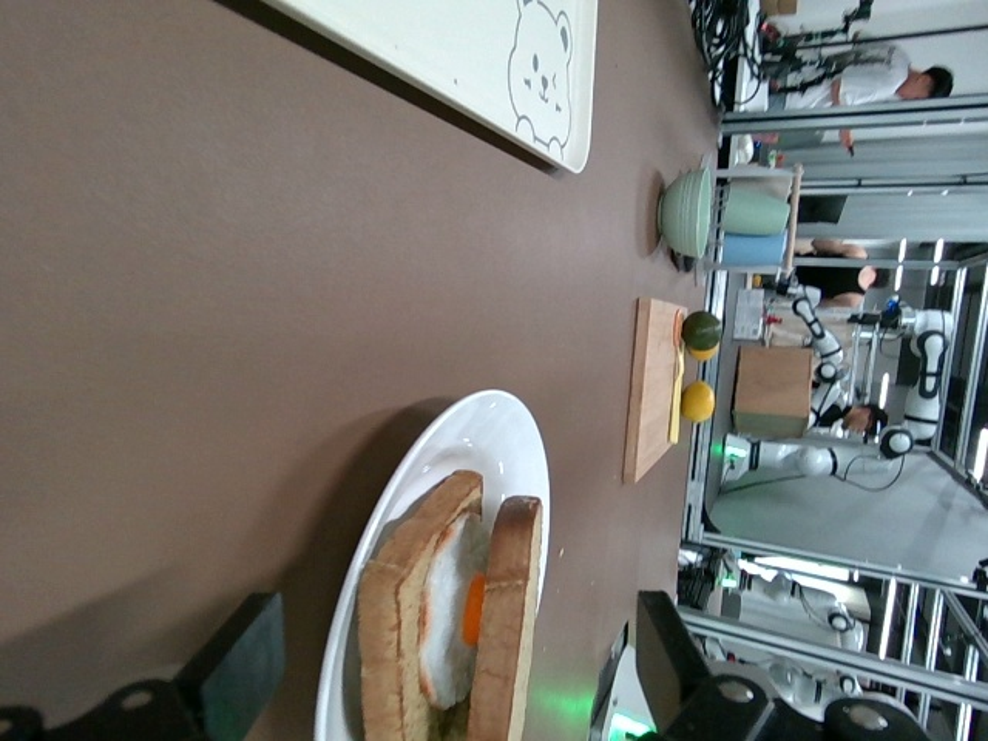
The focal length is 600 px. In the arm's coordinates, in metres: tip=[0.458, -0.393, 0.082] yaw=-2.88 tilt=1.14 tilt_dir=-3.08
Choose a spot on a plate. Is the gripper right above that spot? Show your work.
Plate: pixel (488, 436)
Going straight down, the gripper lands at: (232, 535)
Offset right in the image ≈ 0.154 m
Offset up in the image ≈ -0.016 m (as if seen from straight overhead; perspective puts the point's pixel above the landing spot)
Image right, in the arm's axes = (cos(yaw), sin(yaw)) = (cos(-2.88), sin(-2.88)) = (-0.966, -0.259)
Image up, in the arm's axes = (-sin(yaw), cos(yaw)) = (0.259, -0.966)
Move = offset right × image right + offset up × image up = 0.154 × (-0.966, -0.259) + (-0.016) × (0.259, -0.966) = (-0.153, -0.024) m
Goal = tip + move = (0.458, -0.393) + (-0.153, -0.024) = (0.305, -0.417) m
Length of the move = √((-0.153)² + (-0.024)²) = 0.155 m
Lined up (within 0.02 m)? 0.155 ≥ 0.02, so no
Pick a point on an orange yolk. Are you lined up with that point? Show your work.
Orange yolk: pixel (474, 598)
Going straight down, the gripper lands at: (232, 535)
Offset right in the image ≈ 0.096 m
Offset up in the image ≈ -0.075 m
Image right, in the arm's axes = (cos(yaw), sin(yaw)) = (cos(-2.88), sin(-2.88)) = (-0.966, -0.259)
Image up, in the arm's axes = (-sin(yaw), cos(yaw)) = (0.259, -0.966)
Move = offset right × image right + offset up × image up = 0.096 × (-0.966, -0.259) + (-0.075) × (0.259, -0.966) = (-0.112, 0.048) m
Goal = tip + move = (0.458, -0.393) + (-0.112, 0.048) = (0.346, -0.345) m
Length of the move = √((-0.112)² + 0.048²) = 0.122 m
Lined up (within 0.02 m)? 0.122 ≥ 0.02, so no
